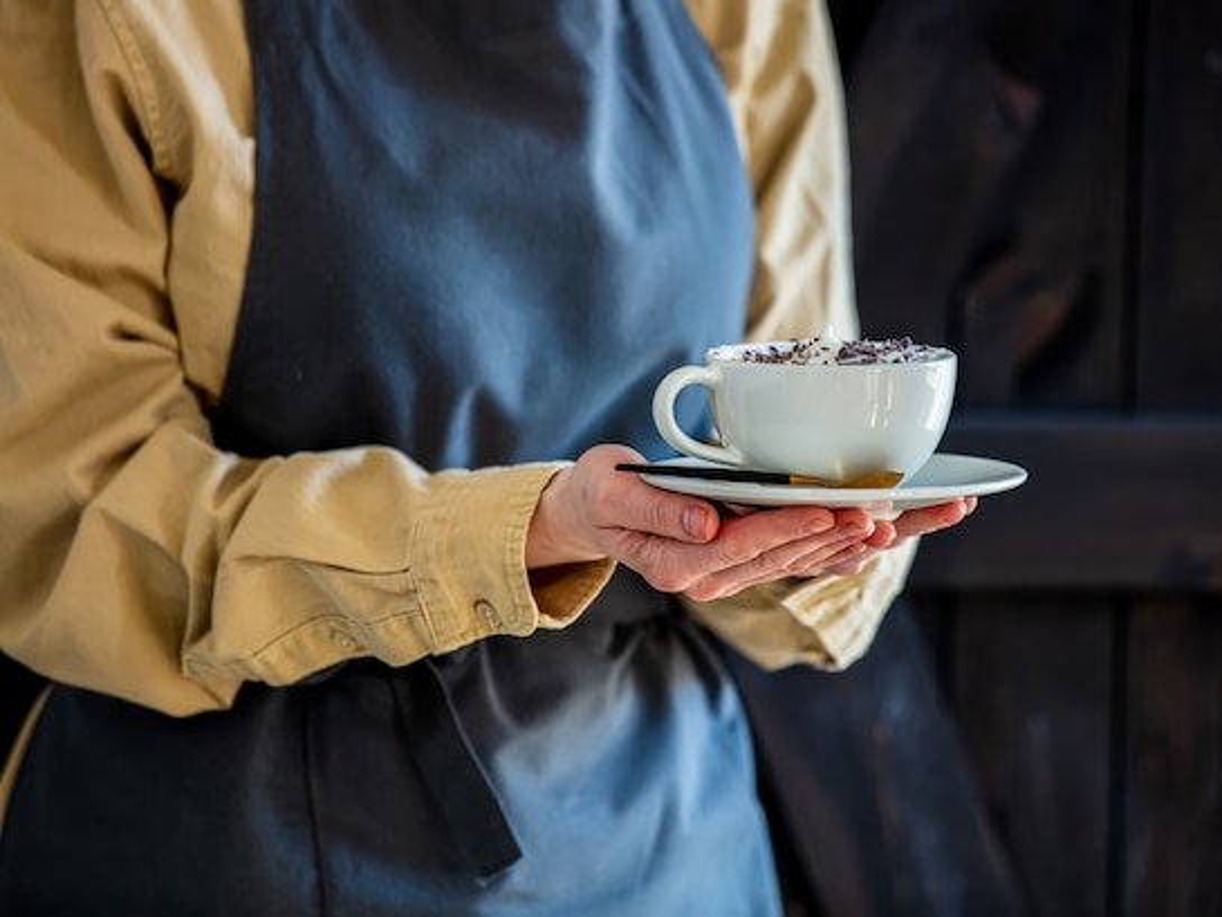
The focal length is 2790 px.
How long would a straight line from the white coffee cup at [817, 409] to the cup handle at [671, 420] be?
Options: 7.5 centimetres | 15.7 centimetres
7.5 centimetres
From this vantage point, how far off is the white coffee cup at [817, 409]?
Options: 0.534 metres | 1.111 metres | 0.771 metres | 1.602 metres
1.111 metres
